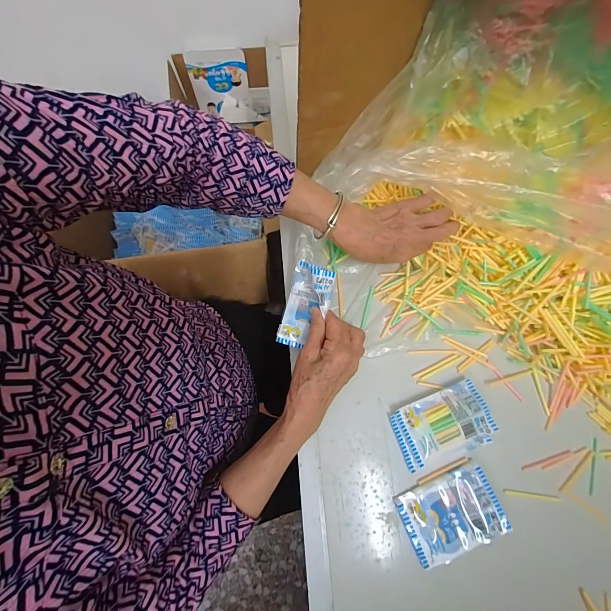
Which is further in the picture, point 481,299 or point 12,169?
point 481,299

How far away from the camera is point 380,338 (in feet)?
1.292

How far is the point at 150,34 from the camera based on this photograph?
0.817m

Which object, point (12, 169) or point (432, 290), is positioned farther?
point (432, 290)

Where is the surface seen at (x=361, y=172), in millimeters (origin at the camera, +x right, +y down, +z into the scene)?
(63, -151, 347)

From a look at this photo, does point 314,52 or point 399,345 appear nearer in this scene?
point 314,52

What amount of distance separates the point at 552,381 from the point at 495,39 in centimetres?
39.2

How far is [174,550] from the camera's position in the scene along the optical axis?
29.4 cm

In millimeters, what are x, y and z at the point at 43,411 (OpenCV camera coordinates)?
(-156, 63, 183)

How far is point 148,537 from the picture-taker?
256 millimetres

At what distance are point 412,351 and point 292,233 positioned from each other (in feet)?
0.742

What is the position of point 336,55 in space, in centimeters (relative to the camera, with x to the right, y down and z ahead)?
(3.0, -23.8, 29.2)

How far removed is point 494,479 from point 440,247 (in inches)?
11.24

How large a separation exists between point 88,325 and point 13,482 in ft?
0.322

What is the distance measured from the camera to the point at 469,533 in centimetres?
32.9

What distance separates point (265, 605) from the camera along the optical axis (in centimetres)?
84.3

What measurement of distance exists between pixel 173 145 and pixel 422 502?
0.439 meters

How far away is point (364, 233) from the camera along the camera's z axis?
34.8cm

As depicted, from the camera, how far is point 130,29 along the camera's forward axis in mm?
809

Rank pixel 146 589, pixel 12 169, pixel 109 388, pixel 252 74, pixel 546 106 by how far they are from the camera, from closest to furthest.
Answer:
pixel 12 169
pixel 109 388
pixel 146 589
pixel 546 106
pixel 252 74

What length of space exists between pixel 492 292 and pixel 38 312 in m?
0.452

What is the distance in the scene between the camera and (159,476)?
0.849 ft

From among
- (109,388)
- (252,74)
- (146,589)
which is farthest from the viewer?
(252,74)
